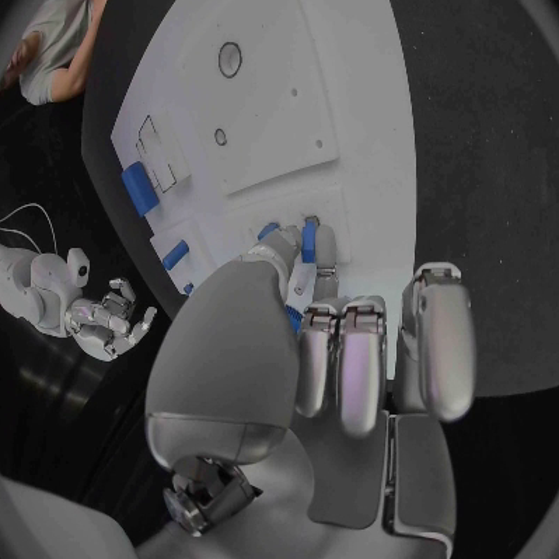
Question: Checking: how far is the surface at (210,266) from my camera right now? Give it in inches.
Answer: 9.8 in, roughly.

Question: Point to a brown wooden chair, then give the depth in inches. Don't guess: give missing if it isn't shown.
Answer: missing

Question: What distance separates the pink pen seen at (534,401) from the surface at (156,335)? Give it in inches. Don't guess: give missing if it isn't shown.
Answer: missing

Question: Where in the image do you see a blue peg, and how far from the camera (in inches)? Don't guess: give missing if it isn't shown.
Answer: (310,240), 5.4 in

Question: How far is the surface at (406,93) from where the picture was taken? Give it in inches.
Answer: Roughly 2.9 in.

